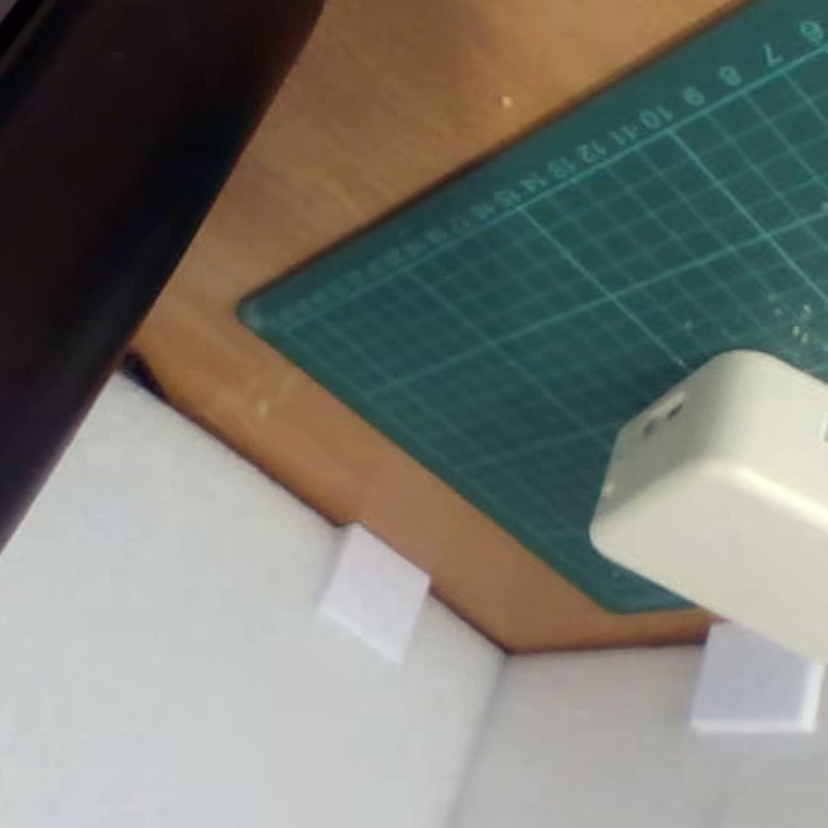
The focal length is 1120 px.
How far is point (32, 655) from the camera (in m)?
0.620
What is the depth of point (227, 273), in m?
0.567
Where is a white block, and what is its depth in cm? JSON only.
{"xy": [755, 695], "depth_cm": 61.7}
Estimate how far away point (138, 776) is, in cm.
64.1
